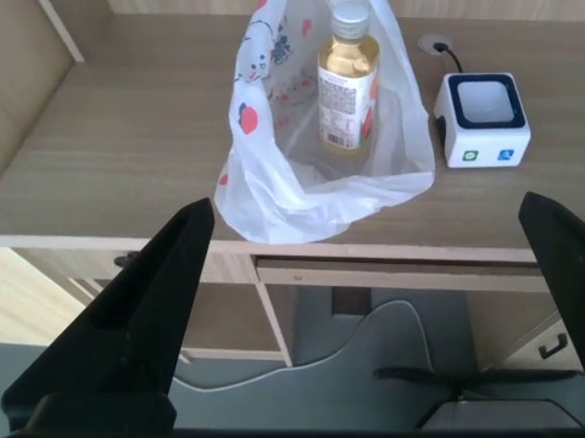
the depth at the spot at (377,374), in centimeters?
103.2 cm.

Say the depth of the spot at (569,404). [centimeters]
I'd estimate 98.1 cm.

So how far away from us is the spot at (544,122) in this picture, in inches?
Around 21.8 in.

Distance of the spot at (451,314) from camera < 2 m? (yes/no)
yes

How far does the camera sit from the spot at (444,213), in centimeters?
Close to 47.4 cm.

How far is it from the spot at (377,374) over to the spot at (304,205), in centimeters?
About 80.2 cm apart.

